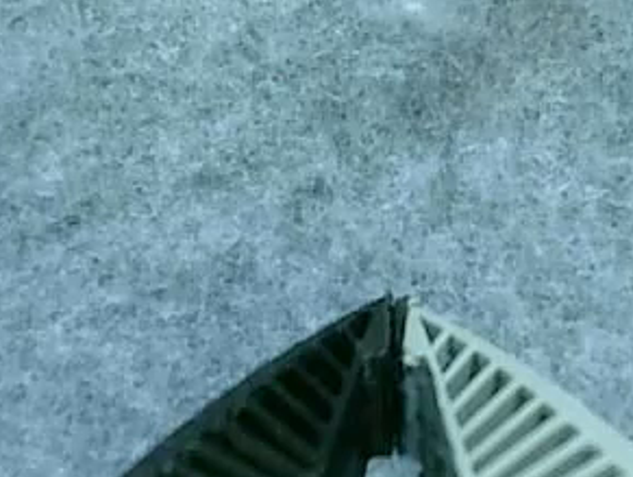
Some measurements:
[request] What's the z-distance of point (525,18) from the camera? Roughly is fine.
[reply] 13 cm
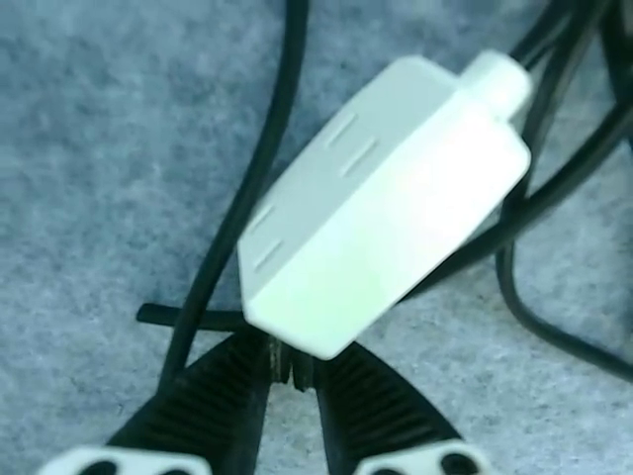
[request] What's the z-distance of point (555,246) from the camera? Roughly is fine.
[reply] 10 cm
